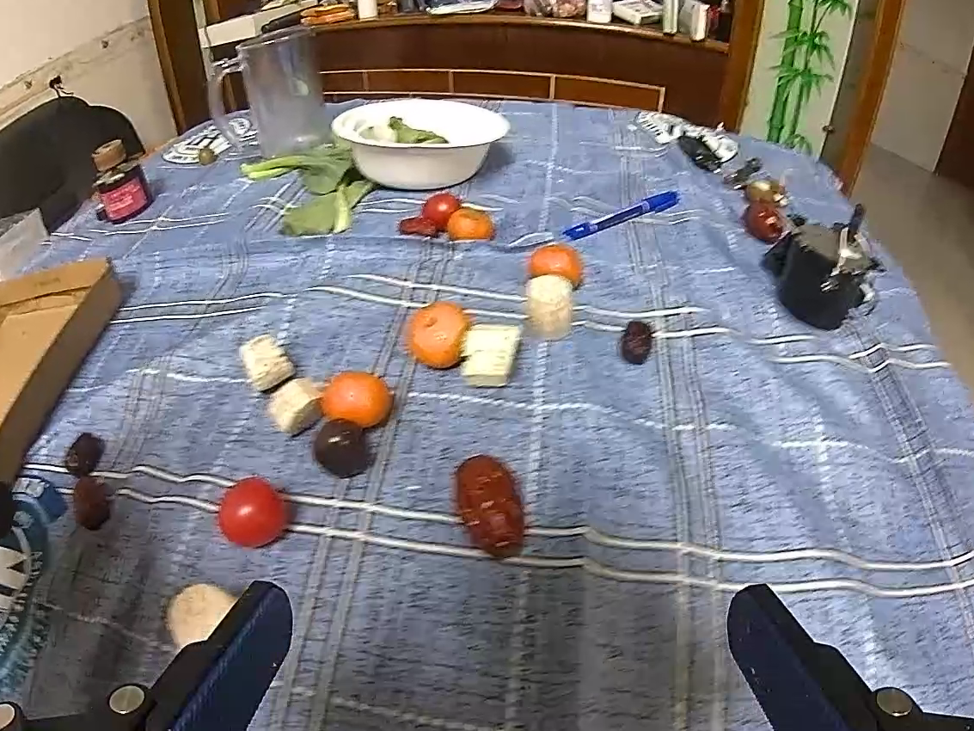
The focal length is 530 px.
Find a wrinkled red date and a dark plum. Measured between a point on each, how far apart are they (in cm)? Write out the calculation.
Wrinkled red date: at (490, 503), depth: about 20.7 cm
Dark plum: at (342, 447), depth: about 22.4 cm
Offset across the image: about 6.9 cm
Depth offset = 22.4 - 20.7 = 1.7 cm
Total distance = sqrt(offset across the image^2 + depth offset^2) = sqrt(6.9^2 + 1.7^2) = 7.1 cm
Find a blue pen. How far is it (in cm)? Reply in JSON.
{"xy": [621, 215], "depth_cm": 38.5}
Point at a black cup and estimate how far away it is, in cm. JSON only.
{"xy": [819, 275], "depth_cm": 28.3}
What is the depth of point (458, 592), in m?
0.203
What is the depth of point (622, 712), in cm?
17.2
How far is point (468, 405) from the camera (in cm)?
26.5
